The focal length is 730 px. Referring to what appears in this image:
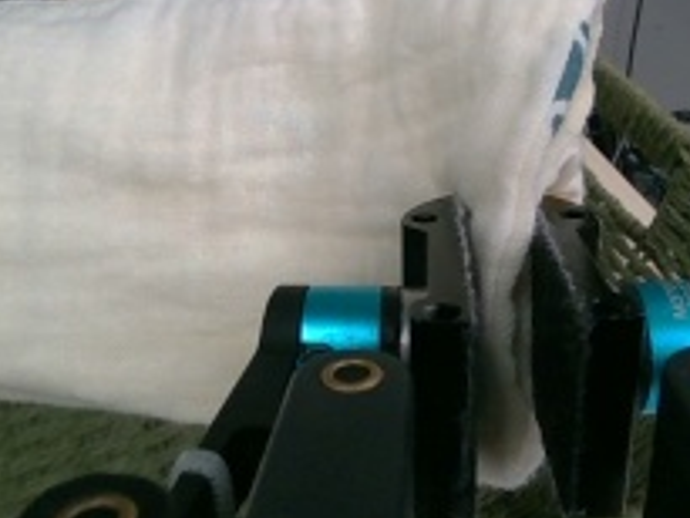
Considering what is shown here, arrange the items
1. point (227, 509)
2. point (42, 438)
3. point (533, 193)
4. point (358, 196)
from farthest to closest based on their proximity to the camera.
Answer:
point (42, 438), point (358, 196), point (533, 193), point (227, 509)

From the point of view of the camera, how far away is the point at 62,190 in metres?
0.146

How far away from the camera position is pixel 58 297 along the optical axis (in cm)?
15.1

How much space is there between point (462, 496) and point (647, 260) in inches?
8.50

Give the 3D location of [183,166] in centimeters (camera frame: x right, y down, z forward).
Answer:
(-3.0, -1.8, 14.3)

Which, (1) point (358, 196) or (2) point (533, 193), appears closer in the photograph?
(2) point (533, 193)

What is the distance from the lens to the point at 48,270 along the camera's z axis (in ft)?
0.491

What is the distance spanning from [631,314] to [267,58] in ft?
0.298

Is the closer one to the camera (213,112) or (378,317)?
(378,317)

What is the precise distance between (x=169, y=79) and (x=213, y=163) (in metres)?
0.019

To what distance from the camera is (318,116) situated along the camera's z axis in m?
0.138

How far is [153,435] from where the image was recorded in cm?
28.9

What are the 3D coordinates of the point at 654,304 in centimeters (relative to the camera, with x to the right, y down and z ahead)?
(3.4, 0.5, 7.8)

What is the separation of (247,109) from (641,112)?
0.161 metres

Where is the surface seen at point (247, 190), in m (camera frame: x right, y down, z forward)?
(-0.018, -0.013, 0.143)

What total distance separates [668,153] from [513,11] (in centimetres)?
15.0

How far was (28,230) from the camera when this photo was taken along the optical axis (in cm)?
14.8

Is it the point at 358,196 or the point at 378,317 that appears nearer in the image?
the point at 378,317

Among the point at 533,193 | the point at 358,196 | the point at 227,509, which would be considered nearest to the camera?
the point at 227,509

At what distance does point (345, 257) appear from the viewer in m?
0.141

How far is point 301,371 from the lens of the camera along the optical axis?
6.9 centimetres

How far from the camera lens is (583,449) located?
0.078 meters
